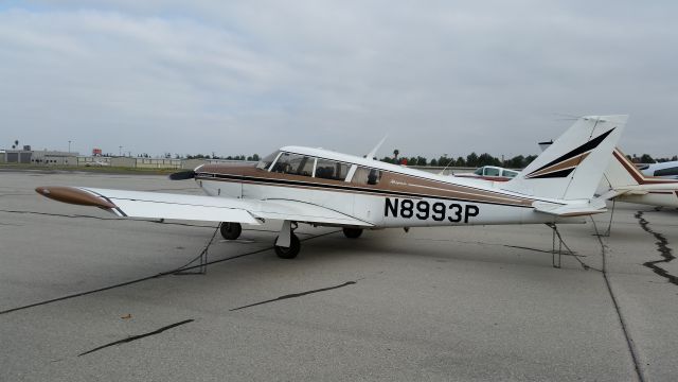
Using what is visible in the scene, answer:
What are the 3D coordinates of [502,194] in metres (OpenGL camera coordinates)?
(2.90, -0.07, -8.05)

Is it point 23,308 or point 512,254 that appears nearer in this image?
point 23,308

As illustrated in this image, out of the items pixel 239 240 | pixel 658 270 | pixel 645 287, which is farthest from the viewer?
pixel 239 240

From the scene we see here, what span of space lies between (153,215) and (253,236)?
507cm

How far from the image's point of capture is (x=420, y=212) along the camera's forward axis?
8336 mm

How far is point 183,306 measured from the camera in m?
5.53

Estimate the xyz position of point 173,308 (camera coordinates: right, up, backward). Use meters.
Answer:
(-1.99, -1.40, -5.44)

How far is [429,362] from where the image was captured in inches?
160

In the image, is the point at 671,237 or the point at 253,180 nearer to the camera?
the point at 253,180

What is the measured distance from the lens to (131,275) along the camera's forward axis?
696 cm

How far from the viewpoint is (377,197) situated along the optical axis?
8.62 metres

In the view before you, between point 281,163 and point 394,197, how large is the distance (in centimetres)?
243

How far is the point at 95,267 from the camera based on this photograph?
7367 millimetres

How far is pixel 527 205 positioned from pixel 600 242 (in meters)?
4.67

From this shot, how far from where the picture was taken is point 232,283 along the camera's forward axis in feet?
21.7

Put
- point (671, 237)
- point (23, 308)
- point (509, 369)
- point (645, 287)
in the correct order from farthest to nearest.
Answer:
point (671, 237) → point (645, 287) → point (23, 308) → point (509, 369)

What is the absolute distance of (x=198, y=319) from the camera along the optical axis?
198 inches

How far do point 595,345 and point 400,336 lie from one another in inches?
76.2

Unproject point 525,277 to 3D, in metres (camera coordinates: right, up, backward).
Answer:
(3.05, -1.41, -7.40)

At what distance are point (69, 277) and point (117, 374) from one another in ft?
12.3

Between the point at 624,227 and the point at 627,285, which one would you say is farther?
the point at 624,227

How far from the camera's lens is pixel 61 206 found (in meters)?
15.8

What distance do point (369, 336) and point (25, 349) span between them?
3.20 m
